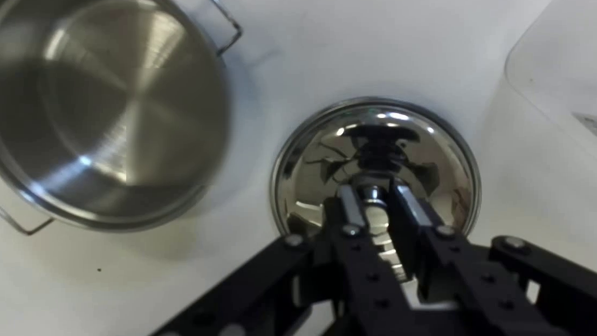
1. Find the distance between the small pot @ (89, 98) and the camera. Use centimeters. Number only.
18.2
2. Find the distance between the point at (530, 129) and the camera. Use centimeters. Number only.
17.4
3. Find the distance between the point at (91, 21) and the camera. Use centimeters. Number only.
16.8
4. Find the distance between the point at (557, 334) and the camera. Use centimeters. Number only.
7.8
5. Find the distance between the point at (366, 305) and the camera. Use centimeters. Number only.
8.8
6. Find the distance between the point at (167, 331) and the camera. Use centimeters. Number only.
8.5
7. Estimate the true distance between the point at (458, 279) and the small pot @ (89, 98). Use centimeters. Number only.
17.0
